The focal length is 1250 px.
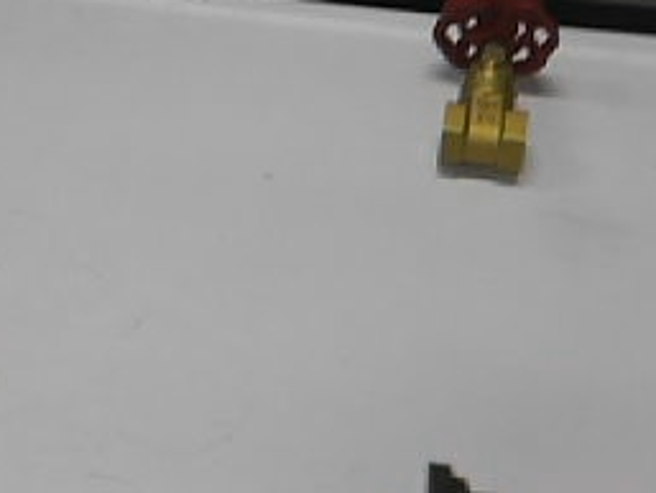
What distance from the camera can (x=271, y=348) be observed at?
1.453ft

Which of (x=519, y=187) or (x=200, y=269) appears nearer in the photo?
(x=200, y=269)

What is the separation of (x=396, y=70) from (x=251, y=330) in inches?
6.38

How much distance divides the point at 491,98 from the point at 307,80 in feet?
0.283

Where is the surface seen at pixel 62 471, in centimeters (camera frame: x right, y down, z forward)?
(-8.4, 7.2, 40.4)

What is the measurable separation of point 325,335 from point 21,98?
17.7 cm

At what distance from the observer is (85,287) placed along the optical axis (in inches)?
18.14

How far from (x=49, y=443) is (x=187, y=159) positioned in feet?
0.470

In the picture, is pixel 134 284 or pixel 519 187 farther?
pixel 519 187

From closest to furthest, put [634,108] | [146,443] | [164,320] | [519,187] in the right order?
[146,443] < [164,320] < [519,187] < [634,108]

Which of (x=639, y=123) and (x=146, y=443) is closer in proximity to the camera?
(x=146, y=443)

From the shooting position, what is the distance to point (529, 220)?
0.493 metres

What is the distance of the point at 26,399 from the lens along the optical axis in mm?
424

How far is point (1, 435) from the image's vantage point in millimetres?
414

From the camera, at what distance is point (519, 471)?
1.343 feet

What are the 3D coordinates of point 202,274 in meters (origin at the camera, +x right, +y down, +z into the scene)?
(-0.046, 0.010, 0.467)

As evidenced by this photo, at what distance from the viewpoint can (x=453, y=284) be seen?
46.7cm

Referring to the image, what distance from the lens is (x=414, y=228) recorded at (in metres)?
0.488

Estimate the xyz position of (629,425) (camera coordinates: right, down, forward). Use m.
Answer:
(0.104, 0.062, 0.424)

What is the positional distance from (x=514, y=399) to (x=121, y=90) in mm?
220

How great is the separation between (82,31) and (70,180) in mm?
94

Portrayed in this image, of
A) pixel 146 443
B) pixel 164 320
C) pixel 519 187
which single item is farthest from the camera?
pixel 519 187

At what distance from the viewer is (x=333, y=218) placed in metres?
0.490
